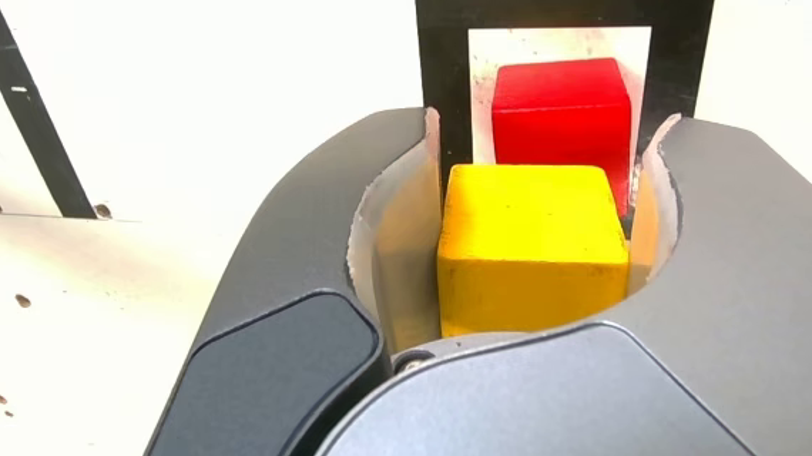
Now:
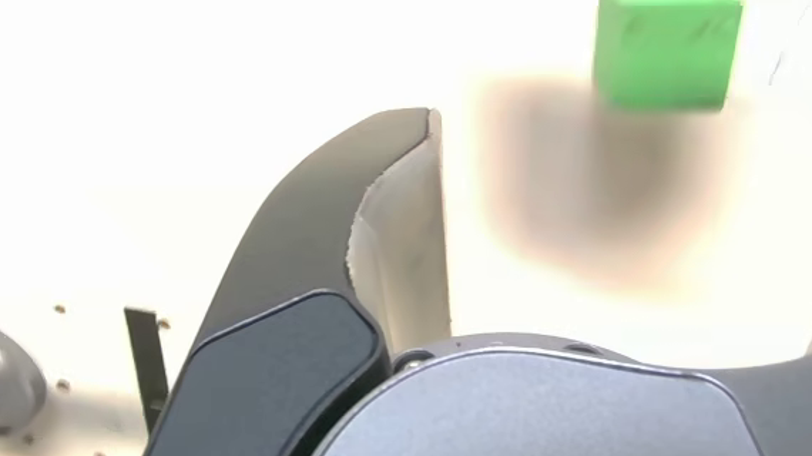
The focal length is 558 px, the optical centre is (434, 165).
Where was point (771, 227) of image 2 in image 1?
out of view
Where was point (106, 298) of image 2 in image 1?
out of view
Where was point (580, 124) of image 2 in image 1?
out of view
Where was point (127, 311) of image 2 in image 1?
out of view
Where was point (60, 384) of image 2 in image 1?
out of view
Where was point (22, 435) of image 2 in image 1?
out of view
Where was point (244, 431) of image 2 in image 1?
on the gripper
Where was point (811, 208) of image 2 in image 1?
out of view
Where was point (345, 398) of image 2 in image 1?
on the gripper
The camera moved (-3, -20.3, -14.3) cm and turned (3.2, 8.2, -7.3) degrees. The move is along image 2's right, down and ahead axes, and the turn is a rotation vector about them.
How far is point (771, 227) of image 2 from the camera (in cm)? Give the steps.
Same point in image 1: out of view, so can't triangulate
Depth ≈ 25.9 cm
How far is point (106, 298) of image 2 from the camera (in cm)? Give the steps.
Same point in image 1: out of view, so can't triangulate
Depth ≈ 32.0 cm
